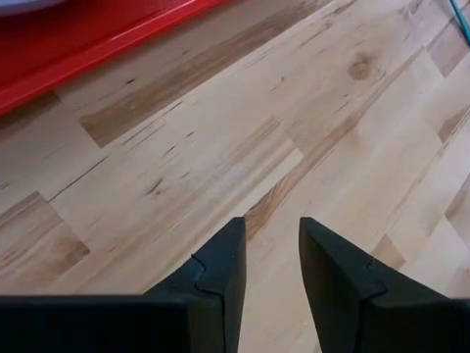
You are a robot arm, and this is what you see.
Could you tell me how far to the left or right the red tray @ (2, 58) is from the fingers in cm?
left 14.6

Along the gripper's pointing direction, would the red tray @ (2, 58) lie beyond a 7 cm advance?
Yep.

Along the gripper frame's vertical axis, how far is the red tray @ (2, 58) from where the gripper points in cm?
up 5.9

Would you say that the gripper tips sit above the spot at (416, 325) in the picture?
Yep.

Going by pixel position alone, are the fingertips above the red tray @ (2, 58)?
Nope.

